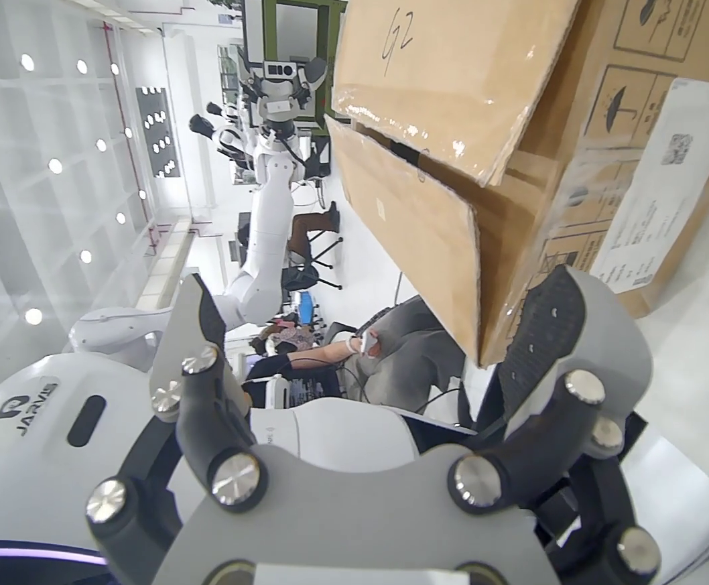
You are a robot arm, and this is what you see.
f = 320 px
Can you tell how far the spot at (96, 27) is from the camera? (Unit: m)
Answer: 4.652 meters
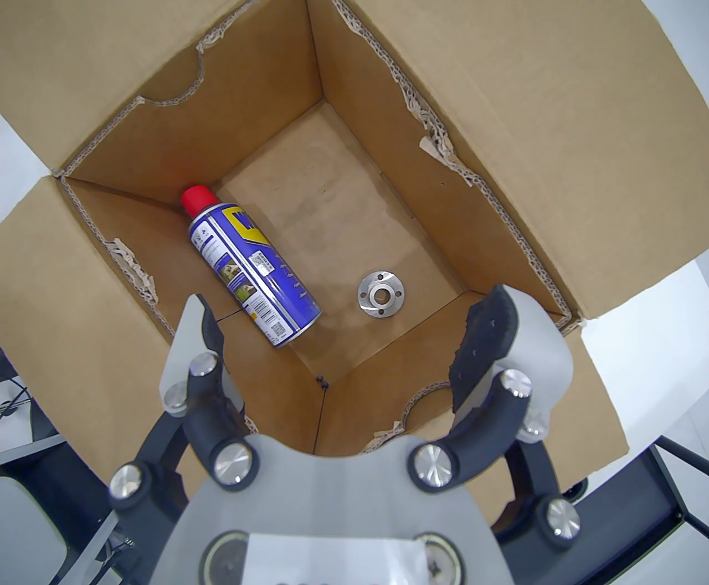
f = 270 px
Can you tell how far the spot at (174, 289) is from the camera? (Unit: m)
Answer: 0.212 meters
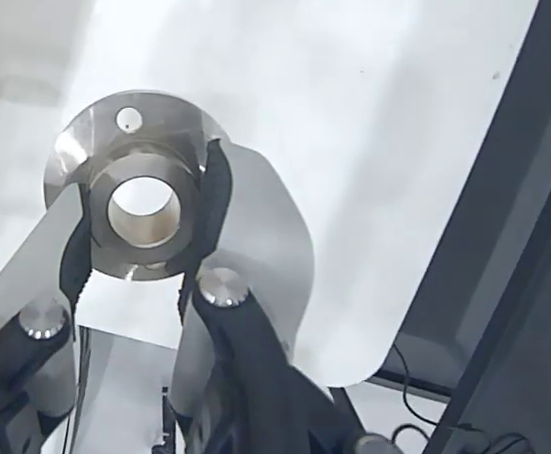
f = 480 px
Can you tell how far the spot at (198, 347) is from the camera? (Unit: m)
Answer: 0.089 meters
